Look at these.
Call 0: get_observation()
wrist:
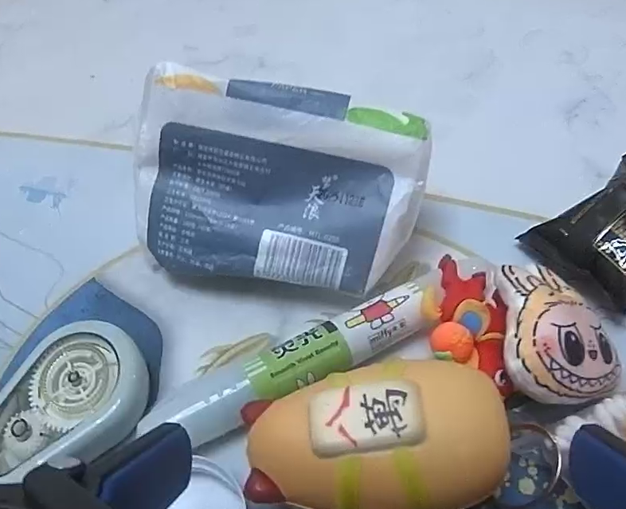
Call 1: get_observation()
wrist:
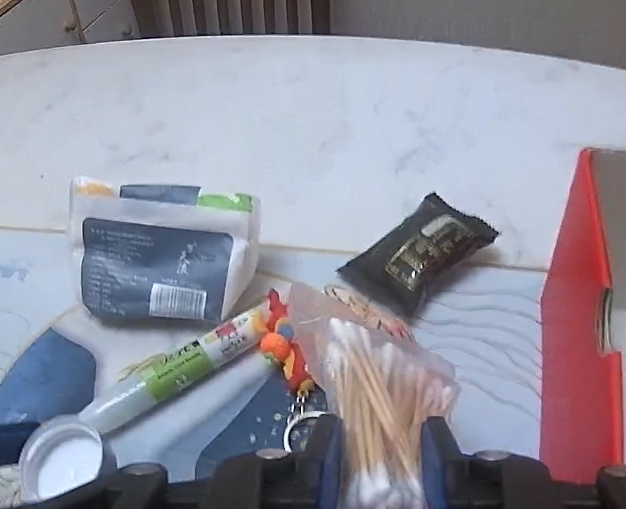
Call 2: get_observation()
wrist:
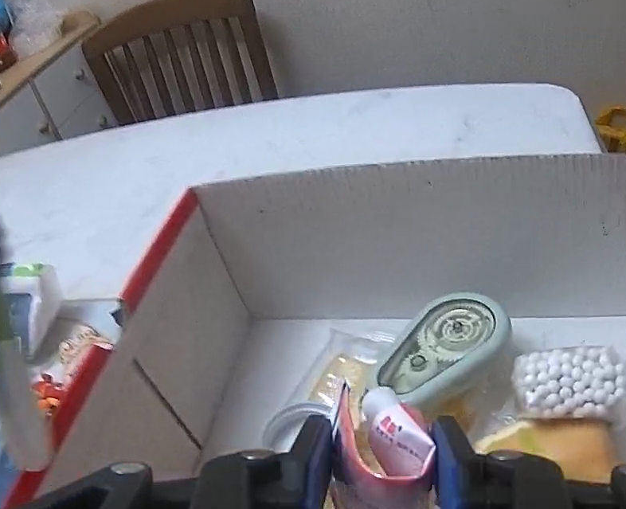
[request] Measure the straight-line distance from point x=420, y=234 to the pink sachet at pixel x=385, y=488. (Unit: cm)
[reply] 19.9
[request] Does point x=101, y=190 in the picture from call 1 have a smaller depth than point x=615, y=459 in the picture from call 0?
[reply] No
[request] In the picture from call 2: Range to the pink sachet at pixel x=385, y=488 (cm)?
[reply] 11.9
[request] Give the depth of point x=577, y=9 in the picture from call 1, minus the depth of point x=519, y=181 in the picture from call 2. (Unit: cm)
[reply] 82.3
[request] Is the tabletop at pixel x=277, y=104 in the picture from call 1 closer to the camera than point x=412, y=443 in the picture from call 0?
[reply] No
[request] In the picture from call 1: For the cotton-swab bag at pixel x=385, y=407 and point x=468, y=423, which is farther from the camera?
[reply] point x=468, y=423
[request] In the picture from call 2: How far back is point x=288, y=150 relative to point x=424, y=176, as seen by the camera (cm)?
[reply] 27.1
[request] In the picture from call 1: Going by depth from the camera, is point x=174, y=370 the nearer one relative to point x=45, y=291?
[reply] Yes
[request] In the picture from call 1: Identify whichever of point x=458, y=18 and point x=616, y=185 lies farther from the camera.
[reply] point x=458, y=18
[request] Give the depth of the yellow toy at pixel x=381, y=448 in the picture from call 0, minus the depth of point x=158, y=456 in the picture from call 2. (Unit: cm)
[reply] -13.5
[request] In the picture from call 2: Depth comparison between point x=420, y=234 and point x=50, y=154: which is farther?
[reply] point x=50, y=154
